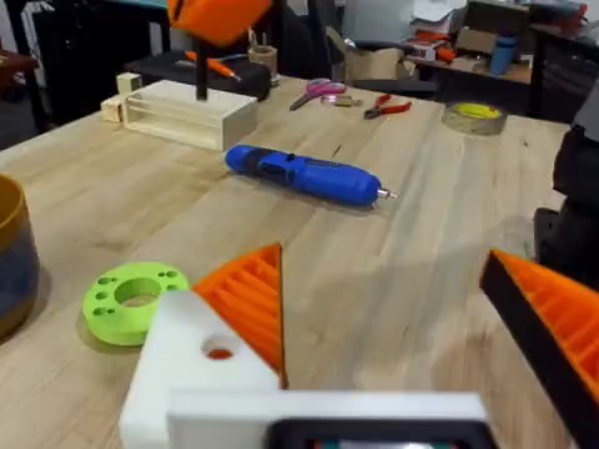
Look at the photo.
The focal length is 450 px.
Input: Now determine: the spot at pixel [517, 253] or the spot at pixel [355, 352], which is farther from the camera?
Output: spot at pixel [517, 253]
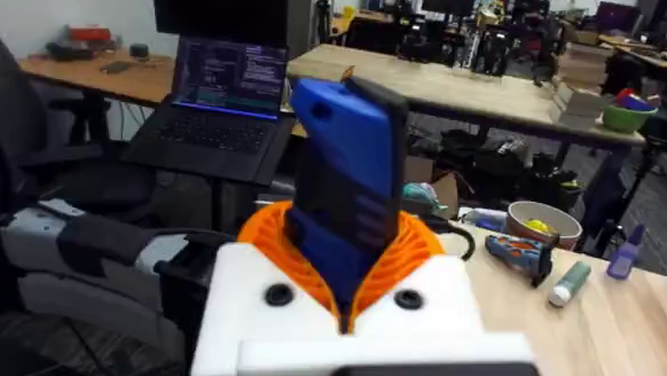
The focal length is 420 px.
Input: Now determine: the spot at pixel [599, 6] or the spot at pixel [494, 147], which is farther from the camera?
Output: spot at pixel [599, 6]
